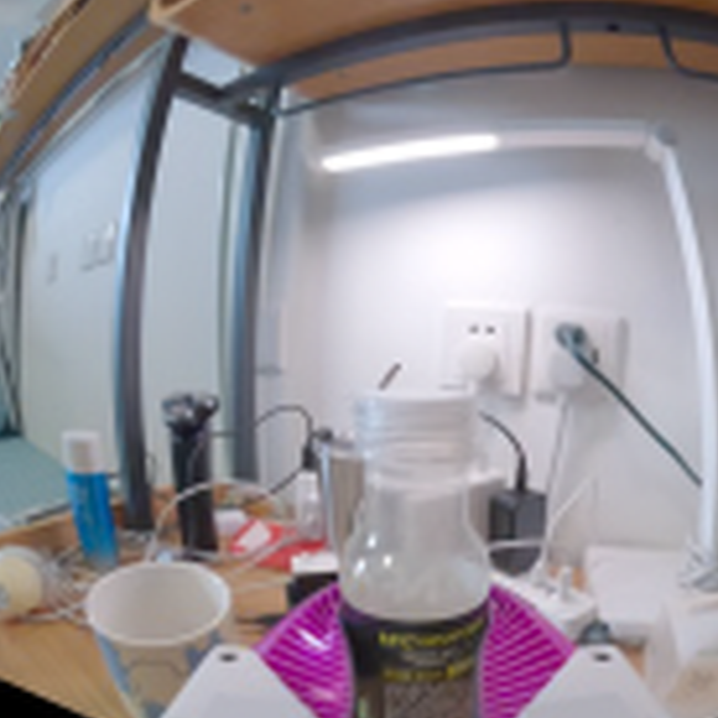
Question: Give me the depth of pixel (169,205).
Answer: I'd say 70.6 centimeters.

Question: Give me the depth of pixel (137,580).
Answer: I'd say 21.9 centimeters.

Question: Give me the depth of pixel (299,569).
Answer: I'd say 29.0 centimeters.

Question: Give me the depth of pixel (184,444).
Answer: I'd say 39.0 centimeters.

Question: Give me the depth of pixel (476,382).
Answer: I'd say 43.3 centimeters.

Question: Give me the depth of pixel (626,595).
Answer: I'd say 27.8 centimeters.

